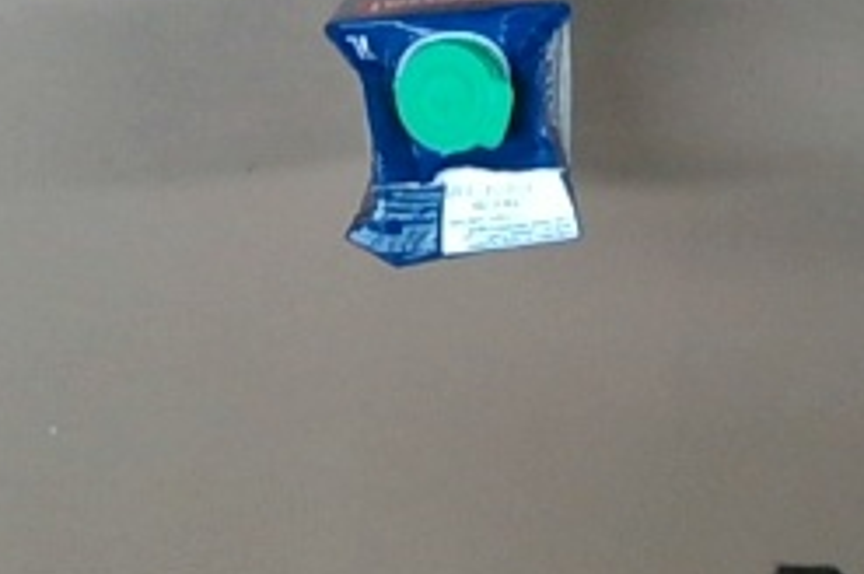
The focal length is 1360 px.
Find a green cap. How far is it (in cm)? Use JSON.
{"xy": [452, 78], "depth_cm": 37.7}
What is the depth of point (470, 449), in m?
0.617
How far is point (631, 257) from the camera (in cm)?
59.6
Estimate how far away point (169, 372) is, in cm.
61.4
